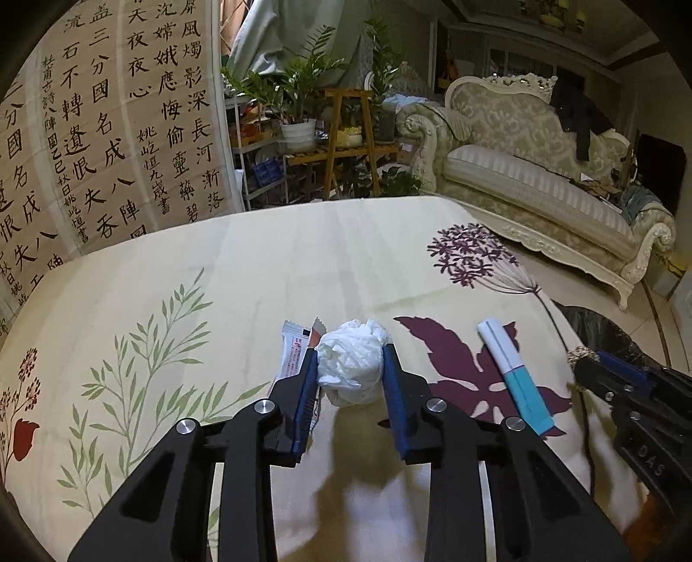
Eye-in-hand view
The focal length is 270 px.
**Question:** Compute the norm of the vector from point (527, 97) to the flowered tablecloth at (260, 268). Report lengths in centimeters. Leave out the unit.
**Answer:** 219.7

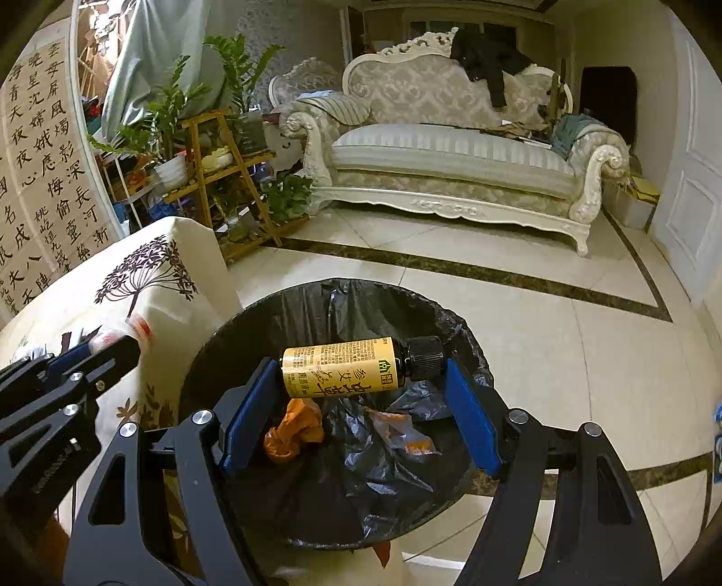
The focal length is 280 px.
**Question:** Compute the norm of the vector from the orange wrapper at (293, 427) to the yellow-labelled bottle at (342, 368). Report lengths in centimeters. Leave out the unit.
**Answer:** 18.6

